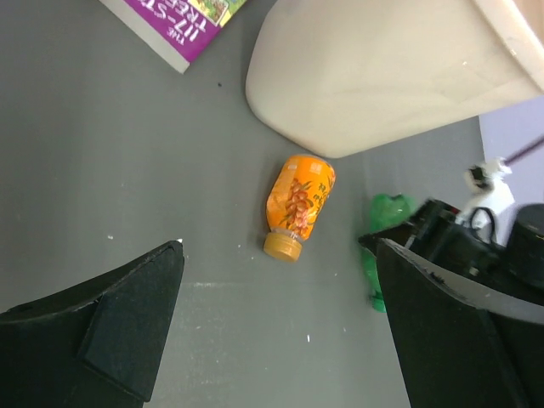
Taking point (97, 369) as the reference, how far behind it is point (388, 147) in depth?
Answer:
48.1 cm.
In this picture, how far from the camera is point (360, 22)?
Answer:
25.9 cm.
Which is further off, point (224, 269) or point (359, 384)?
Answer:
Point (359, 384).
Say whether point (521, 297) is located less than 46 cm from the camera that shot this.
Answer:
Yep.
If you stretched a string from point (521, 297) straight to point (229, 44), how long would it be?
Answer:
41.4 cm.
